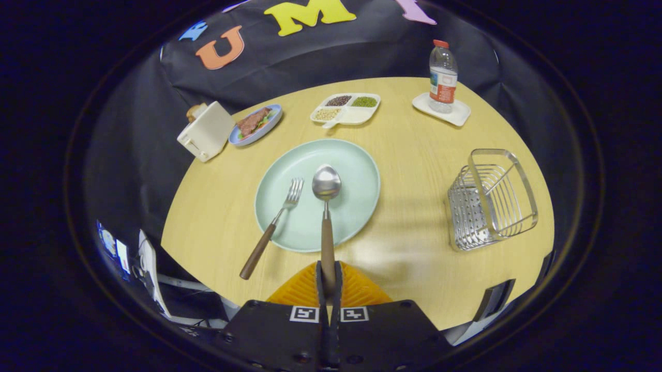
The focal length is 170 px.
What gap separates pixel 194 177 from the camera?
1.536 ft

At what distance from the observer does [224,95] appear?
621 millimetres

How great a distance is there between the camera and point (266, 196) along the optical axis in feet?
0.908

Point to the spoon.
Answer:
(326, 206)

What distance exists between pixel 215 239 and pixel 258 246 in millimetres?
180

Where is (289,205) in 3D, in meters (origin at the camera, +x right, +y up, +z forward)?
(-0.074, -0.030, 0.262)

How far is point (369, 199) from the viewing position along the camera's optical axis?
226 millimetres

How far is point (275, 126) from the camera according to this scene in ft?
1.448

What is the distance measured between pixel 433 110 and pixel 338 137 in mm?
250

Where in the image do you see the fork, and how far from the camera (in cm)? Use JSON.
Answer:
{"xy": [274, 225], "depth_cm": 22.4}

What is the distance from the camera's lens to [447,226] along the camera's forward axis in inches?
7.22

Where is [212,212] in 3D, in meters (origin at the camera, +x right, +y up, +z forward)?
(-0.301, -0.065, 0.320)

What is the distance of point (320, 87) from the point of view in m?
0.544

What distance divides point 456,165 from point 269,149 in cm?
40.8

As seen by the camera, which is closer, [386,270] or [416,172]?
[386,270]

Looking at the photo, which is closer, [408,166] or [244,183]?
[408,166]

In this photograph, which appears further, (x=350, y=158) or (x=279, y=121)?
(x=279, y=121)

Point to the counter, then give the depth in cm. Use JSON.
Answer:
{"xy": [414, 150], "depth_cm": 26.7}

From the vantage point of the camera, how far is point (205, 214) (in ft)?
1.068

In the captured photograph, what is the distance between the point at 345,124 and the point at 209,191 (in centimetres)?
41.6

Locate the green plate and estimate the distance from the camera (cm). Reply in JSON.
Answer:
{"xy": [357, 170], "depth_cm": 26.4}

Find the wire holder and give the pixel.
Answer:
[489,199]
